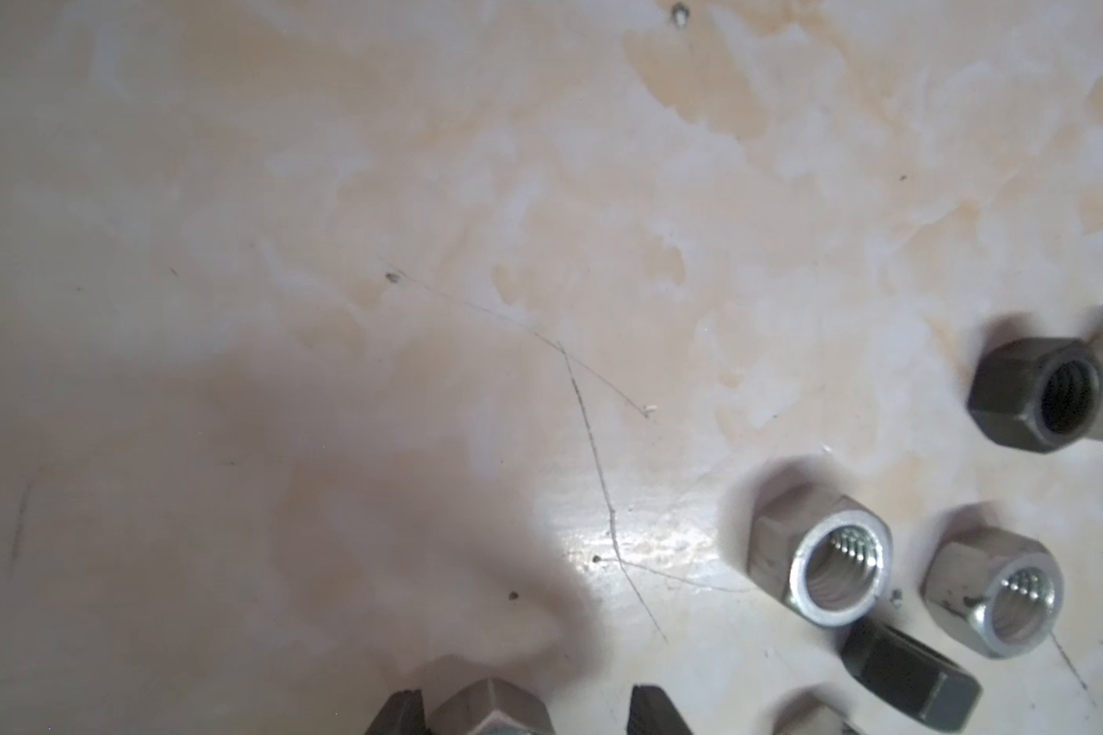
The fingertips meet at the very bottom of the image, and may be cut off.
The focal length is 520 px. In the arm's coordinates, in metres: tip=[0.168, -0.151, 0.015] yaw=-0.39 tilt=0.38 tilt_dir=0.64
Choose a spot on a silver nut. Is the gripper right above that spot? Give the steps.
Silver nut: pixel (490, 728)
Spot straight below the gripper: (515, 728)
Error right in the picture ≈ -0.004 m
Error up in the picture ≈ 0.000 m
Picture right, in the arm's axes = (cos(yaw), sin(yaw)) = (cos(-0.39), sin(-0.39)) = (0.925, -0.380)
Picture up, in the arm's axes = (-sin(yaw), cos(yaw)) = (0.380, 0.925)
Move = error right × picture right + error up × picture up = -0.004 × (0.925, -0.380) + 0.000 × (0.380, 0.925) = (-0.004, 0.002) m
New position = tip + move = (0.168, -0.151) + (-0.004, 0.002) = (0.164, -0.149) m
Length of the move = √((-0.004)² + 0.002²) = 0.004 m
Lined up (within 0.02 m)? 0.004 < 0.02, so yes
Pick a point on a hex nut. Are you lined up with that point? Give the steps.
Hex nut: pixel (1037, 383)
Spot straight below the gripper: (515, 728)
Error right in the picture ≈ 0.109 m
Error up in the picture ≈ 0.056 m
Picture right, in the arm's axes = (cos(yaw), sin(yaw)) = (cos(-0.39), sin(-0.39)) = (0.925, -0.380)
Picture up, in the arm's axes = (-sin(yaw), cos(yaw)) = (0.380, 0.925)
Move = error right × picture right + error up × picture up = 0.109 × (0.925, -0.380) + 0.056 × (0.380, 0.925) = (0.122, 0.010) m
New position = tip + move = (0.168, -0.151) + (0.122, 0.010) = (0.290, -0.141) m
Length of the move = √(0.122² + 0.010²) = 0.122 m
Lined up (within 0.02 m)? 0.122 ≥ 0.02, so no
